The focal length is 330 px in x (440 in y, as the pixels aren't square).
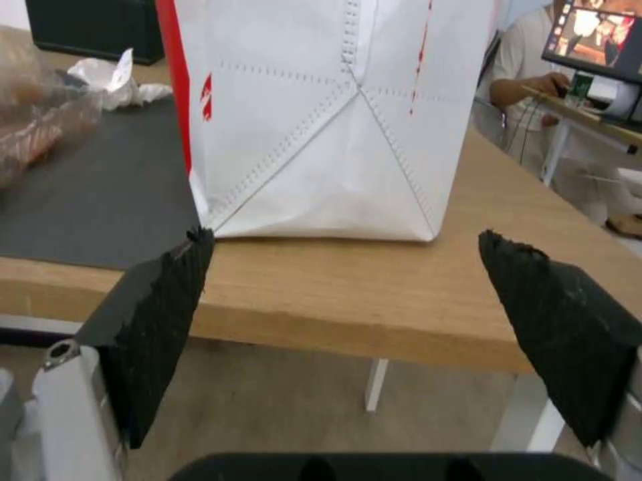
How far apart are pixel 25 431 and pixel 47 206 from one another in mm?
248

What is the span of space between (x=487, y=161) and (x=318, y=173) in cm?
33.7

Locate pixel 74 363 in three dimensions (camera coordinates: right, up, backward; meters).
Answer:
(-0.053, -0.020, -0.070)

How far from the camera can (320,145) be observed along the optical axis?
232 millimetres

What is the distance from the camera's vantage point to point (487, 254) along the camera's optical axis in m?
0.120

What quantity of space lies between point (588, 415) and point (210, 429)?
1106mm

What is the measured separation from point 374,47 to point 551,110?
1.233 metres

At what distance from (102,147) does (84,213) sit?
0.120m

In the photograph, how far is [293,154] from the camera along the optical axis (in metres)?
0.232

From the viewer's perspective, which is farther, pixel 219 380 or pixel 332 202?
pixel 219 380

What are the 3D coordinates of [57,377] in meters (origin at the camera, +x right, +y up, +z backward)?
(-0.055, -0.021, -0.068)

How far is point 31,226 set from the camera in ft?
0.766

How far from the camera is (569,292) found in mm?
85

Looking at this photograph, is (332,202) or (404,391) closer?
(332,202)

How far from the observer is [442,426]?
1.152 metres

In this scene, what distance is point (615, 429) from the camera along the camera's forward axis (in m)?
0.076

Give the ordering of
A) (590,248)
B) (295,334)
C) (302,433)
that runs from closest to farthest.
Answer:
(295,334) → (590,248) → (302,433)

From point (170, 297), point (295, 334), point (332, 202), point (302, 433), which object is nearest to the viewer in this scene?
point (170, 297)

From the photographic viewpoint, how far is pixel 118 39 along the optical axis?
2.067 feet

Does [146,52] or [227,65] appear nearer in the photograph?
[227,65]

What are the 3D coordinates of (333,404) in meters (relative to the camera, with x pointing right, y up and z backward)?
(0.037, -0.430, -1.151)

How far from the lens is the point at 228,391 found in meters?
1.124
